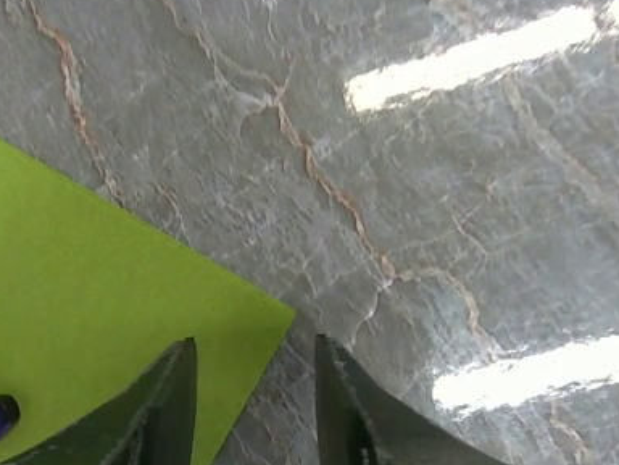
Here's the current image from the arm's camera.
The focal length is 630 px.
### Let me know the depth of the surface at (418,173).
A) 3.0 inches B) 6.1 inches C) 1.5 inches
B) 6.1 inches

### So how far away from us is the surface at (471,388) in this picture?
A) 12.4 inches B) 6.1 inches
B) 6.1 inches

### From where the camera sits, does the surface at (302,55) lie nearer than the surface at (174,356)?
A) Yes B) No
B) No

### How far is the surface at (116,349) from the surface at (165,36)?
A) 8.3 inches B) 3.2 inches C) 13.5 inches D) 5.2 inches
B) 3.2 inches

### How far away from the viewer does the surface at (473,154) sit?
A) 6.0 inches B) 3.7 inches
A) 6.0 inches

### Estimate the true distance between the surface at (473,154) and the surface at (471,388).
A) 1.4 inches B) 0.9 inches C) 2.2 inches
C) 2.2 inches

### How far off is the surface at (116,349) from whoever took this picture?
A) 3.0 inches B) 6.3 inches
B) 6.3 inches

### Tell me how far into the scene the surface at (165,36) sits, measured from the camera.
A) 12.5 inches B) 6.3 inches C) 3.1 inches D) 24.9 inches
B) 6.3 inches

